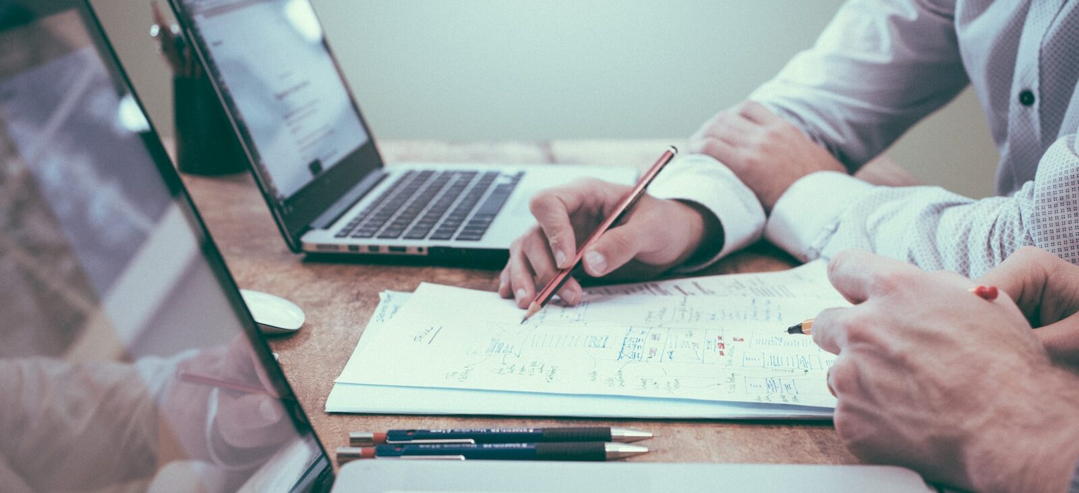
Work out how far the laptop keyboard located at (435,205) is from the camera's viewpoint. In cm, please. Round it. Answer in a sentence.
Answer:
Looking through the camera, the laptop keyboard located at (435,205) is about 66 cm away.
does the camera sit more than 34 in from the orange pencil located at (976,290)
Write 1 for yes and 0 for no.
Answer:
0
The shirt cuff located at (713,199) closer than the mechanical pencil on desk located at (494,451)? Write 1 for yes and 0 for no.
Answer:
0
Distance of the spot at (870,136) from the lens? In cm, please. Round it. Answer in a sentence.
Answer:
The distance between the lens and the spot at (870,136) is 77 cm.
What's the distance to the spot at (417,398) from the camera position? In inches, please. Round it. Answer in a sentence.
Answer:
The spot at (417,398) is at a depth of 16 in.
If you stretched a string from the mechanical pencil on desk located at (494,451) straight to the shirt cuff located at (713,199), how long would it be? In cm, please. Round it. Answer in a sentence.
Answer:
A string stretched from the mechanical pencil on desk located at (494,451) to the shirt cuff located at (713,199) would measure 29 cm.
